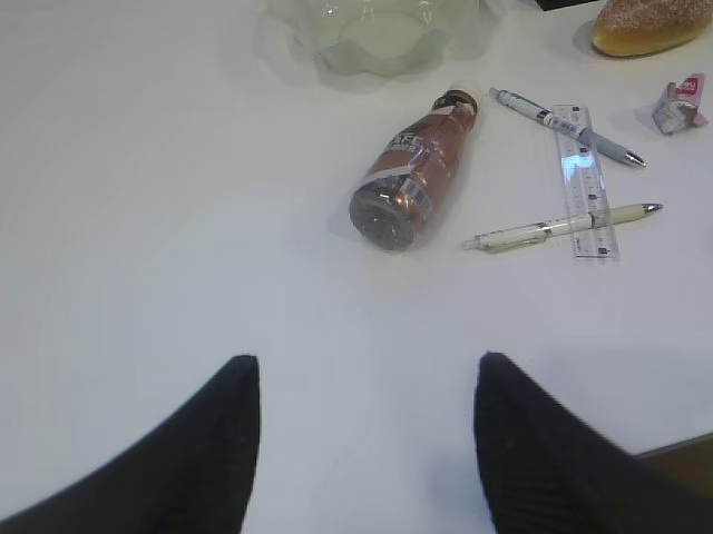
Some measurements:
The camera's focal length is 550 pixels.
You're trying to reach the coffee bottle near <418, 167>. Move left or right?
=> For the coffee bottle near <418, 167>, it's right.
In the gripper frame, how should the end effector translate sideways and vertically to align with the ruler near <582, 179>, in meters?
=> It's 0.172 m right and 0.032 m down in the gripper's frame.
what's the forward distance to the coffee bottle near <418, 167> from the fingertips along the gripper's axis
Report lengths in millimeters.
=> Around 278 mm forward.
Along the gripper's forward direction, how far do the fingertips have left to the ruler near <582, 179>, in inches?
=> 12.7 in in the pointing direction.
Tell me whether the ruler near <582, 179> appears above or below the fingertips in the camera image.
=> The ruler near <582, 179> appears above the fingertips in the camera image.
